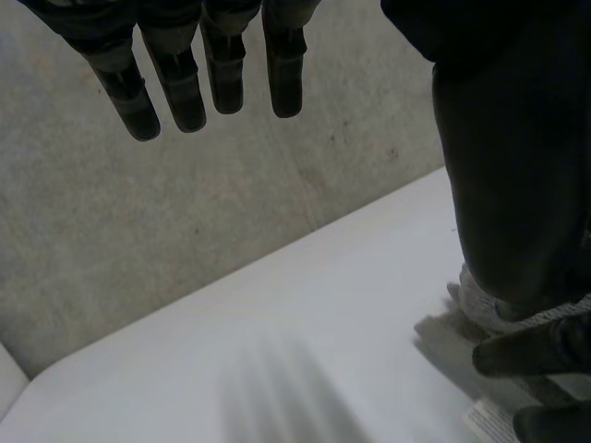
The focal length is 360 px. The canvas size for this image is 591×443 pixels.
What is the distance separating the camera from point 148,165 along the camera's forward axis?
2.027ft

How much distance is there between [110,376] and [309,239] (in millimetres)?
391

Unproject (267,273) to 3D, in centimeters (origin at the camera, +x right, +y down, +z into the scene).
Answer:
(-5.1, 8.5, 63.2)

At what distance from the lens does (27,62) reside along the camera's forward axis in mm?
544

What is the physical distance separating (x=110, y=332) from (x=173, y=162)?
32.3 centimetres

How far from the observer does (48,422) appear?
1.477ft

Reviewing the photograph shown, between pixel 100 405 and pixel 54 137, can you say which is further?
pixel 54 137

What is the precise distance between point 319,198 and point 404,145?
216 mm

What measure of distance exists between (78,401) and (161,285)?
0.226 metres

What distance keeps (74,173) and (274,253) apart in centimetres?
36.8

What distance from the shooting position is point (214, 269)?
681 millimetres

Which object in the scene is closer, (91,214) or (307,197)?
(91,214)

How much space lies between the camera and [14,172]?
0.563 meters

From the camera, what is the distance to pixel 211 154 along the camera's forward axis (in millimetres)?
645

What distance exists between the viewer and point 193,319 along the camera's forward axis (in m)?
0.577

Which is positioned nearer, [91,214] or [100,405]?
[100,405]

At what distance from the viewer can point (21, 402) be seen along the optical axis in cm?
53.2

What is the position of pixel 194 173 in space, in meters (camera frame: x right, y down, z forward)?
(-0.181, -0.090, 0.643)

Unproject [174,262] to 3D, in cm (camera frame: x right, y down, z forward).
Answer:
(-22.1, 6.9, 65.8)

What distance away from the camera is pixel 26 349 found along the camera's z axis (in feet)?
1.998

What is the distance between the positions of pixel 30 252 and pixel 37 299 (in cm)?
8.2
